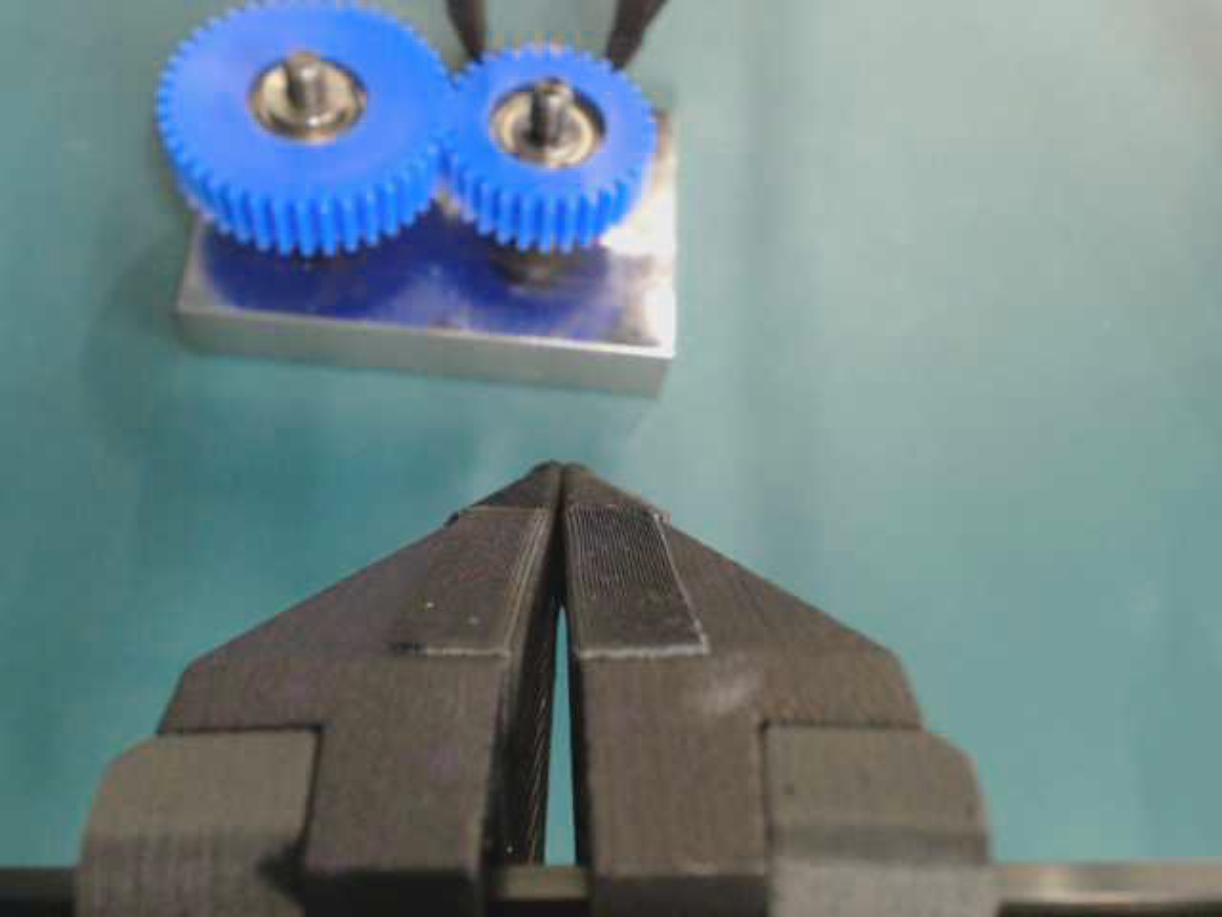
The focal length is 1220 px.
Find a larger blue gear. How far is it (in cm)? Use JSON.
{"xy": [291, 195], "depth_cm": 29.2}
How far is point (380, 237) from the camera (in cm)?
34.1
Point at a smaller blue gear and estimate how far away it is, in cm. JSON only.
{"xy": [537, 205], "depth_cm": 30.6}
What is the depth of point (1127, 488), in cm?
34.4
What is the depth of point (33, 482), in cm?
31.2
